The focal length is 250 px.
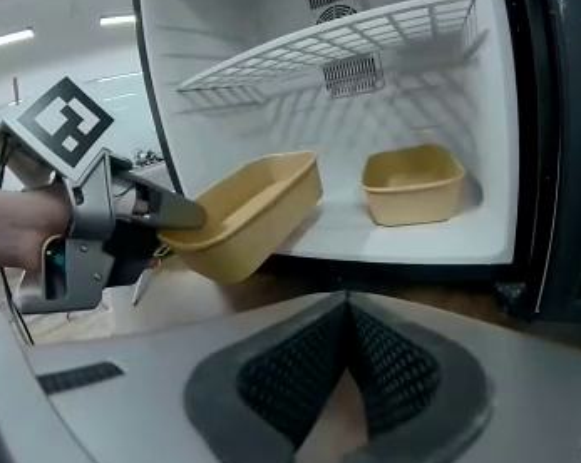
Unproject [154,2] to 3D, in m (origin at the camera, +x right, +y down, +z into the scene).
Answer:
(-0.204, -0.284, 0.245)

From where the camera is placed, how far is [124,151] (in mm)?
3845

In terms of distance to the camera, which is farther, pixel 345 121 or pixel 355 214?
pixel 345 121

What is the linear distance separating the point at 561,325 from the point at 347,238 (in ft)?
0.723

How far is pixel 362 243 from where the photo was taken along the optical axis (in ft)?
0.839

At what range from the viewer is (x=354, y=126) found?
1.244ft

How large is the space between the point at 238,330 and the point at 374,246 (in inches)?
7.32

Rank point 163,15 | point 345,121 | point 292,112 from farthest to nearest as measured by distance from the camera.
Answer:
1. point 292,112
2. point 345,121
3. point 163,15

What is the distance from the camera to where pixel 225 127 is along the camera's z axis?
38.1 centimetres

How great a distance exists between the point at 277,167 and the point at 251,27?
0.294 meters

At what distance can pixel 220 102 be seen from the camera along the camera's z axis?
365mm

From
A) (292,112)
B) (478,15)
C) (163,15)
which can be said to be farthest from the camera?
(292,112)

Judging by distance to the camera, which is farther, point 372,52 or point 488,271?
point 372,52

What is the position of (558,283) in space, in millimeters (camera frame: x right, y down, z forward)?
(164, 45, 107)

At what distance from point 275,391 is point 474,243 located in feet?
0.670

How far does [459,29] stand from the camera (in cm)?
17.9

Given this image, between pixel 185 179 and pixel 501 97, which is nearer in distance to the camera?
pixel 501 97

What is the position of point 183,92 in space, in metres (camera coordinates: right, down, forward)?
(-0.156, -0.181, 0.314)

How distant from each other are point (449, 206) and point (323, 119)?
0.271 metres

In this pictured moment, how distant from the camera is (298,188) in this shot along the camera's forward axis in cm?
24.7

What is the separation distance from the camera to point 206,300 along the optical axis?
344 millimetres

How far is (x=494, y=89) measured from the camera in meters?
0.122

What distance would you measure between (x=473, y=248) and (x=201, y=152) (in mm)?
356
